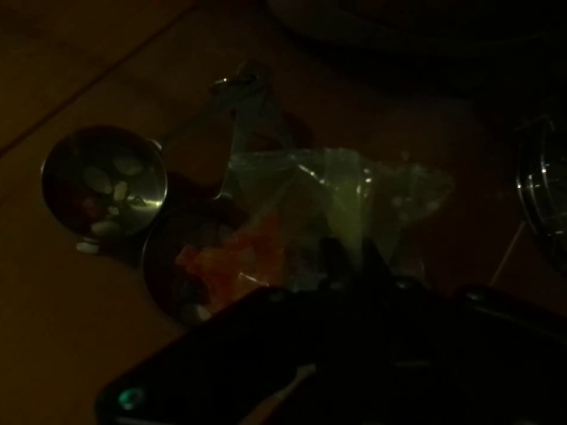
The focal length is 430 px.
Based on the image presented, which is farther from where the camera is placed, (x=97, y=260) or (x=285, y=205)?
(x=97, y=260)

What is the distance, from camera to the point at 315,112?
0.319 m

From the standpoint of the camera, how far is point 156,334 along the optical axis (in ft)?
0.796

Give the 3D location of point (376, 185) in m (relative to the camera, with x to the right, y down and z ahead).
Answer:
(0.035, -0.010, 0.166)

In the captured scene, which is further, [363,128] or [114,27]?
[363,128]

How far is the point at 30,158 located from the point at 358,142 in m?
0.218

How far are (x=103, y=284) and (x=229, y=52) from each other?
175mm

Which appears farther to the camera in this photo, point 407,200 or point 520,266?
point 520,266

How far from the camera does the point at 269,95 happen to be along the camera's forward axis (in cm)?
26.4

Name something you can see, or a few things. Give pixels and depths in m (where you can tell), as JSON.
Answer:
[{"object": "clear plastic packet", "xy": [303, 183]}, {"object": "metal measuring cup", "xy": [157, 265], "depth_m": 0.232}, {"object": "like metal cup", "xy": [105, 183], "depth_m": 0.243}]

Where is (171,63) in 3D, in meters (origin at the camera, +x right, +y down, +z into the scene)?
(-0.073, -0.097, 0.280)

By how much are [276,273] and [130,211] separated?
0.115m

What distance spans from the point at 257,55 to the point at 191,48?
0.047 m

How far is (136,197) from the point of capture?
0.809 ft

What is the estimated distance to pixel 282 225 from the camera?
0.171m

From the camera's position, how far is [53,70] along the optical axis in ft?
0.816

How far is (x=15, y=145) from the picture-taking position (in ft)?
0.762

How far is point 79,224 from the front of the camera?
0.225m
